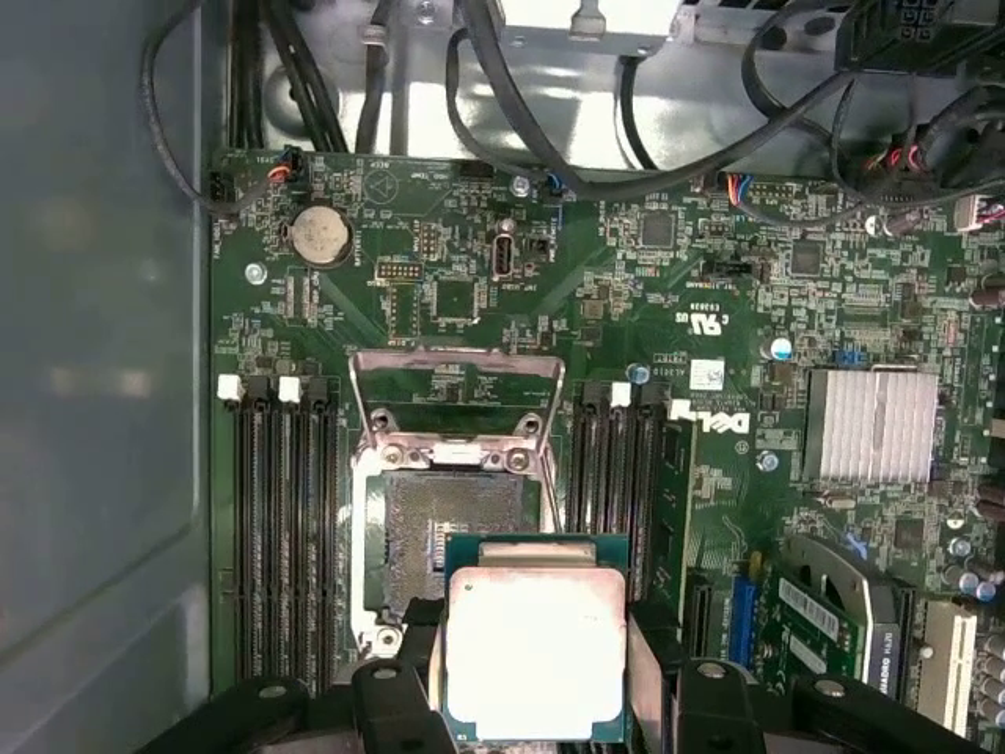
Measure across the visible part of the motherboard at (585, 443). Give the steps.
Real size: about 30.8 cm
Opposite edges: (212, 417), (992, 473)
Size in pixels = sqrt((992 - 212)^2 + (473 - 417)^2) = 782 px
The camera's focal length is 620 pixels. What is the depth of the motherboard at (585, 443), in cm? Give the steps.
Distance from the camera = focal length * real size / size in pixels = 620 * 30.8 / 782 = 24.4 cm
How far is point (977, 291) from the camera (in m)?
0.241
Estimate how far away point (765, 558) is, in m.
0.237
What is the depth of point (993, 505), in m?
0.245
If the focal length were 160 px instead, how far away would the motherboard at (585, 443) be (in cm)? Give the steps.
Distance from the camera = focal length * real size / size in pixels = 160 * 30.8 / 782 = 6.3 cm
